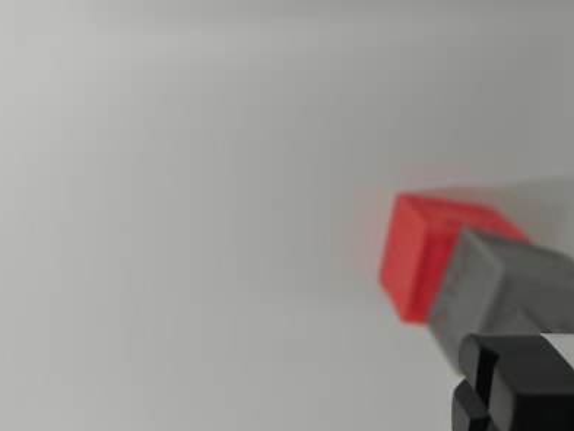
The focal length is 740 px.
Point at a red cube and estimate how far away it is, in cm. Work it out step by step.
Pixel: (424, 224)
Edge pixels: (380, 282), (478, 204)
Size in pixels = √((478 − 380)² + (282 − 204)²) = 125 px
Physical size ≈ 6.9 cm
Distance from the camera = focal length × physical size ÷ size in pixels = 740 × 6.9 ÷ 125 = 40.8 cm
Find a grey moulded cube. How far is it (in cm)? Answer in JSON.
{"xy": [506, 287], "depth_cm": 32.0}
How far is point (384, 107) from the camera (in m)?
0.409
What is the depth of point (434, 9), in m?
0.396
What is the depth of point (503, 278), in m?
0.319
